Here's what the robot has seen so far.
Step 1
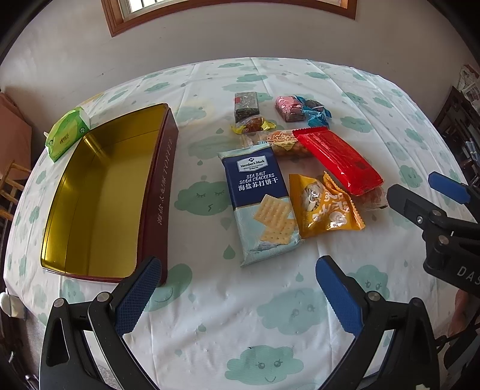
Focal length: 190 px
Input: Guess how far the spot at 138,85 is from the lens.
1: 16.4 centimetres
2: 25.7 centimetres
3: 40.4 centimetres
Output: 3
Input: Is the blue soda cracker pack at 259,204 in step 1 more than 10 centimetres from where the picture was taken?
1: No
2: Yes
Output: 2
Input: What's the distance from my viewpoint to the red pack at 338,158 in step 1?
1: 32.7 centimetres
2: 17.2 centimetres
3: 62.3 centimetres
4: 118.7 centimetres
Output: 2
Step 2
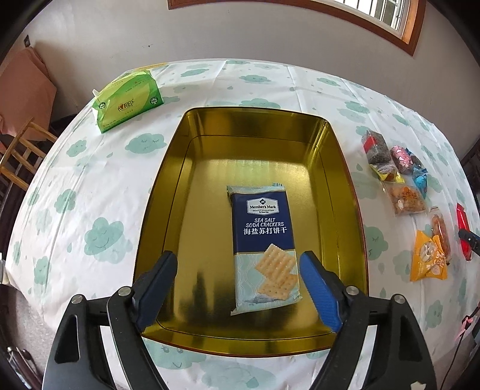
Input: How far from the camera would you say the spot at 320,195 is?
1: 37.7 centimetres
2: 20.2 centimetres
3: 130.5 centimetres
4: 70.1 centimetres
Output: 2
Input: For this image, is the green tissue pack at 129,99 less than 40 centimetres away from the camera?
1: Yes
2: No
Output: 1
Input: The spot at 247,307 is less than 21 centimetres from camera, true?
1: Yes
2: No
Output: 1
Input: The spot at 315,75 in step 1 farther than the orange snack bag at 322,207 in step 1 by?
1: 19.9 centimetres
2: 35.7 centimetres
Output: 1
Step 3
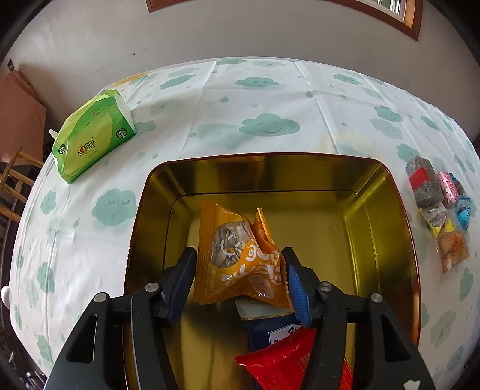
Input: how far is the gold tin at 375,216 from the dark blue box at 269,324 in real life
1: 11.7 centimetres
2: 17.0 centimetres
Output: 1
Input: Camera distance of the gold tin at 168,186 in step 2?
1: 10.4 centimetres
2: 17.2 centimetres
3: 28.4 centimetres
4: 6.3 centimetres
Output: 2
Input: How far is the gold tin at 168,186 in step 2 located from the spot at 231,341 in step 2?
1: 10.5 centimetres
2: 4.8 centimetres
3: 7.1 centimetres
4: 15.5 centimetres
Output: 4
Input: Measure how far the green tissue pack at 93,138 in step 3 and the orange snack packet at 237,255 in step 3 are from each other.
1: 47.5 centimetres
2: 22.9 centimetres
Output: 2
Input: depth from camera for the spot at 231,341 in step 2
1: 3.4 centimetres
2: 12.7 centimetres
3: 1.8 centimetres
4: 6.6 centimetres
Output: 2
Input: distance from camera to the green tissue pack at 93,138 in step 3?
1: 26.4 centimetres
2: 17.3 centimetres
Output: 2
